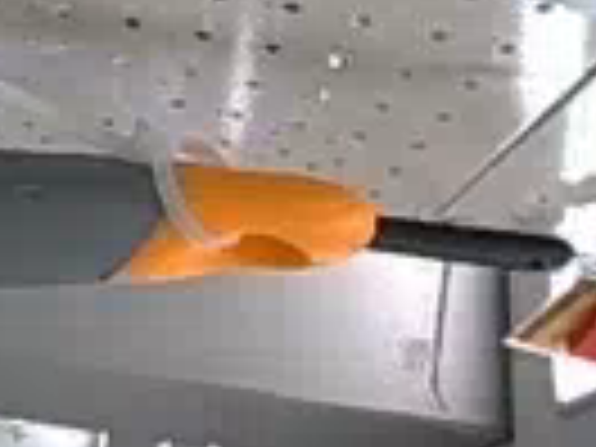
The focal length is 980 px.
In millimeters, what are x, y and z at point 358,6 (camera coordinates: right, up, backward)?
(21, 81, -377)

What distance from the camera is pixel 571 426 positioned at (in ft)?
8.607

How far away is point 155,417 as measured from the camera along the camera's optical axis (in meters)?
3.148

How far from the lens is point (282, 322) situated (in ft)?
9.253

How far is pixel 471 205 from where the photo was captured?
53.3cm

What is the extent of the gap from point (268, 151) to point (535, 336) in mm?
200

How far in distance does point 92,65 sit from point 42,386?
265.0 centimetres

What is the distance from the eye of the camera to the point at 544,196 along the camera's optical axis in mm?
521

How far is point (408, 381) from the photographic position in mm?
2909

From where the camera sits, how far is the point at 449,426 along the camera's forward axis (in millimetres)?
2962

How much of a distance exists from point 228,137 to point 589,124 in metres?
0.162

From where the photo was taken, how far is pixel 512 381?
9.958 ft

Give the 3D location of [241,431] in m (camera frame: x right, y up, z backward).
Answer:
(-0.195, -0.689, -3.234)

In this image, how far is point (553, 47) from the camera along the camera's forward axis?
39.8 centimetres

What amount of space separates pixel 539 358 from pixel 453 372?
9.52 inches

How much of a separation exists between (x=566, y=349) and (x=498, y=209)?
0.101 meters

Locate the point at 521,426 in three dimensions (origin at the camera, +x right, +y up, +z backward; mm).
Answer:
(624, -584, -2904)
